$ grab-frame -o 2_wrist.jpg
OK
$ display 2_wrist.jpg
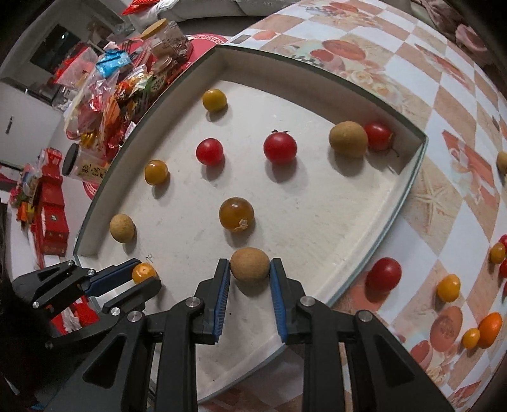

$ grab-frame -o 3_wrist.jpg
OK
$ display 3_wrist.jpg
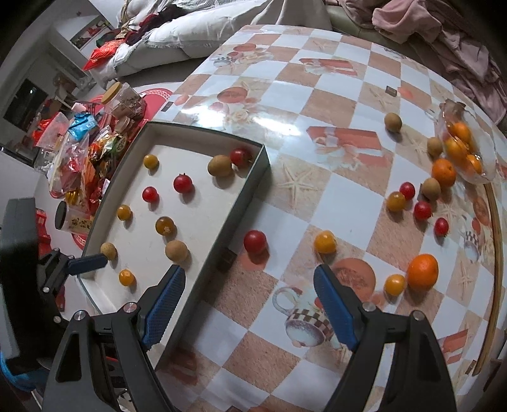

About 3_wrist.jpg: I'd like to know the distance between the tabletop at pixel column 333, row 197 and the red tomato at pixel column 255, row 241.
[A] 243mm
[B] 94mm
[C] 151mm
[B] 94mm
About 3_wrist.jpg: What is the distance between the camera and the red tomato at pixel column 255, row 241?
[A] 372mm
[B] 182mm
[B] 182mm
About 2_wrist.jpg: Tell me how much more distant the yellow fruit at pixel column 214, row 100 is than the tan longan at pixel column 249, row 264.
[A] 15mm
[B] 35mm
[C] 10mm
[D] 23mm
[B] 35mm
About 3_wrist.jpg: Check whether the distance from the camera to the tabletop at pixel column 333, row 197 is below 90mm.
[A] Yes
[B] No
[B] No
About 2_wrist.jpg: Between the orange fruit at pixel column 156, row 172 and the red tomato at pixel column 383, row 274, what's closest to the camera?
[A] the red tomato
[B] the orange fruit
[A] the red tomato
